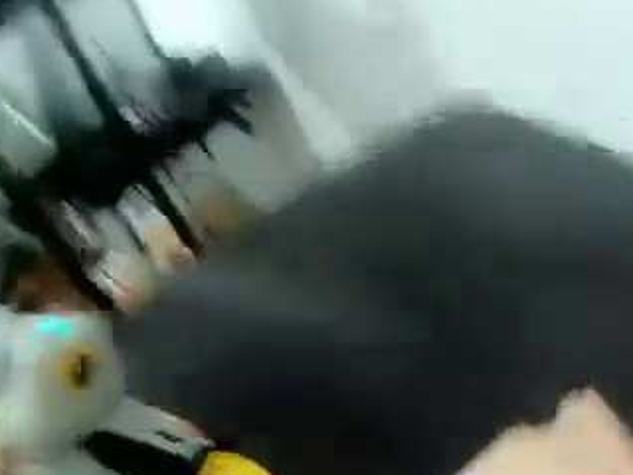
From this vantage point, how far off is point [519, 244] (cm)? 34.0 cm.
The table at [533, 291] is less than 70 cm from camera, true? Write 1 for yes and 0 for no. 1
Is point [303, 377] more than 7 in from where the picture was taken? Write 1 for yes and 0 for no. 1
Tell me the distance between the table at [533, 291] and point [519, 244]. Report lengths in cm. 5.7 cm.
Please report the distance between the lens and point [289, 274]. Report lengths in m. 0.400 m.
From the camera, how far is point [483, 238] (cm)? 35.8 cm.
